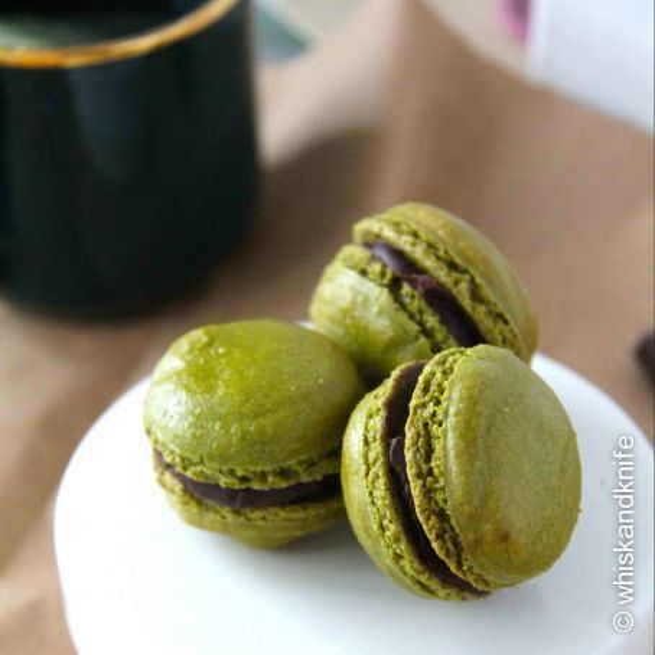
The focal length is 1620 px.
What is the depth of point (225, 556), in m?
0.320
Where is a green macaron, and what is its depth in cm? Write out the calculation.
Position in the image: (460, 475)
Opposite edges: (458, 599), (466, 351)
Apparent size = √((466 − 458)² + (599 − 351)²) = 248 px
True size ≈ 4.4 cm
Depth = focal length × true size / apparent size = 1620 × 4.4 / 248 = 28.7 cm
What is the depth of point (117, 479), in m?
0.338
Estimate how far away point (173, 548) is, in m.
0.322
